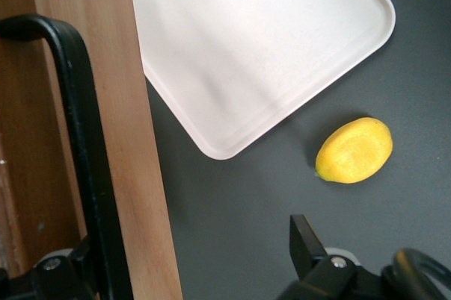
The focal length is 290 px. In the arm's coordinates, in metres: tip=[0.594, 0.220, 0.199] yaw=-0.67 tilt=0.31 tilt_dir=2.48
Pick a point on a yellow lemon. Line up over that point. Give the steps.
Yellow lemon: pixel (357, 150)
Where the gripper would land: (267, 141)
Gap right in the picture ≈ 0.098 m
Gap up in the picture ≈ 0.004 m
Picture right, in the arm's axes = (cos(yaw), sin(yaw)) = (cos(-0.67), sin(-0.67)) = (0.784, -0.621)
Picture up, in the arm's axes = (-sin(yaw), cos(yaw)) = (0.621, 0.784)
Move = gap right × picture right + gap up × picture up = 0.098 × (0.784, -0.621) + 0.004 × (0.621, 0.784) = (0.079, -0.058) m
New position = tip + move = (0.594, 0.220) + (0.079, -0.058) = (0.673, 0.162) m
Distance to move = √(0.079² + (-0.058)²) = 0.098 m
Lined up to begin with (within 0.02 m)? 0.098 ≥ 0.02, so no
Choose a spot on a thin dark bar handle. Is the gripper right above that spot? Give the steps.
Thin dark bar handle: pixel (30, 27)
Where the gripper would land: (267, 141)
Gap right in the picture ≈ -0.051 m
Gap up in the picture ≈ 0.097 m
Picture right, in the arm's axes = (cos(yaw), sin(yaw)) = (cos(-0.67), sin(-0.67)) = (0.784, -0.621)
Picture up, in the arm's axes = (-sin(yaw), cos(yaw)) = (0.621, 0.784)
Move = gap right × picture right + gap up × picture up = -0.051 × (0.784, -0.621) + 0.097 × (0.621, 0.784) = (0.020, 0.108) m
New position = tip + move = (0.594, 0.220) + (0.020, 0.108) = (0.614, 0.328) m
Distance to move = √(0.020² + 0.108²) = 0.110 m
Lined up (within 0.02 m)? 0.110 ≥ 0.02, so no
